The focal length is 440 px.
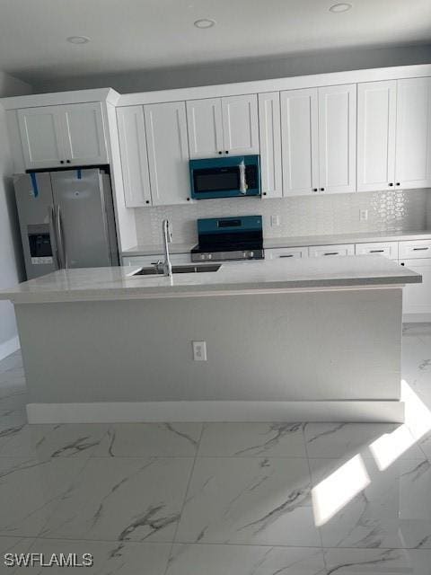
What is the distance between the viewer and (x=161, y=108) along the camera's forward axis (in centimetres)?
434

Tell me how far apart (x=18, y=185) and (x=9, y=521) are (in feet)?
10.3

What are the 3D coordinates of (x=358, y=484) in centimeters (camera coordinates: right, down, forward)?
(66, 90, 202)

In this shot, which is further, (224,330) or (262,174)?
(262,174)

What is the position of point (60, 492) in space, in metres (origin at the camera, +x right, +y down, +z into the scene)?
(-0.74, 0.98, 2.09)

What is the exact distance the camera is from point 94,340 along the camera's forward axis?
267cm

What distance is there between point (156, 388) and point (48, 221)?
90.1 inches

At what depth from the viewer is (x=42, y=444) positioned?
2.54 meters

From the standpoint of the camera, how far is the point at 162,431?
2.59 m

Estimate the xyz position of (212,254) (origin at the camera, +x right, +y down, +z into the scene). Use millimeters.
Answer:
(-31, -322, 4324)

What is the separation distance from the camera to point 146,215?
493 centimetres

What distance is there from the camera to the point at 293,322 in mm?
2510

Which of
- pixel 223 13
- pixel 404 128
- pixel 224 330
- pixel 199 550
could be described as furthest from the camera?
pixel 404 128

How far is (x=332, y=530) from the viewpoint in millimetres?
1754

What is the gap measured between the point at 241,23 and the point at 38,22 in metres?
1.53

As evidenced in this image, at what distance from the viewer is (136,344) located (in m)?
2.65

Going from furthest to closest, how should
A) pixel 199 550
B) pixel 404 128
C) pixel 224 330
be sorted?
pixel 404 128
pixel 224 330
pixel 199 550

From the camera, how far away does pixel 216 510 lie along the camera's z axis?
6.25 feet

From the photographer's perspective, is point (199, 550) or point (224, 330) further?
point (224, 330)

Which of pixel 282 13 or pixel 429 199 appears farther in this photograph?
pixel 429 199

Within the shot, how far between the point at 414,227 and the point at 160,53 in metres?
3.08

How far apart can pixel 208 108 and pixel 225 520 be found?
367 centimetres

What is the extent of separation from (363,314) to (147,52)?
3.12 meters
